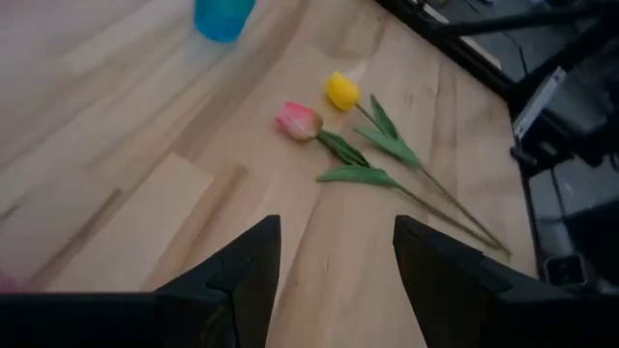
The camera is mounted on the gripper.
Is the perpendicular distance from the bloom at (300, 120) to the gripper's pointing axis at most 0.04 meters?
yes
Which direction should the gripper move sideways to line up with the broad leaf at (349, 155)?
right
